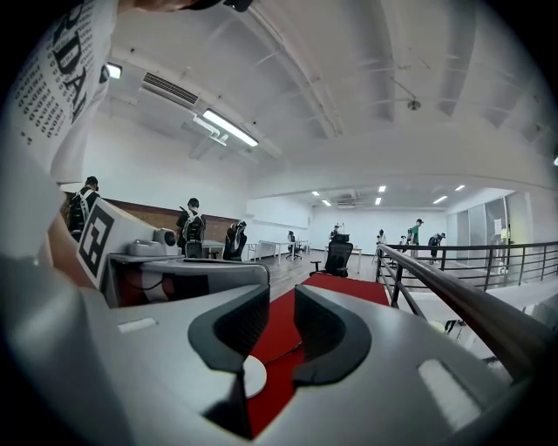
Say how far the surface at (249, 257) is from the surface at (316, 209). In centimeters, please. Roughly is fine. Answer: 379 cm
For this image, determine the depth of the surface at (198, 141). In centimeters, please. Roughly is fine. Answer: 252 cm
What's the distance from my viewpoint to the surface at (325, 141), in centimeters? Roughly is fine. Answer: 258 cm
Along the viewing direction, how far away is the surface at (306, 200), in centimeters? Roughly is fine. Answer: 552 cm
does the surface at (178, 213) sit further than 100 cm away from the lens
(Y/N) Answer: Y
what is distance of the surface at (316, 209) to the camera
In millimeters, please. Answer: 6103 mm
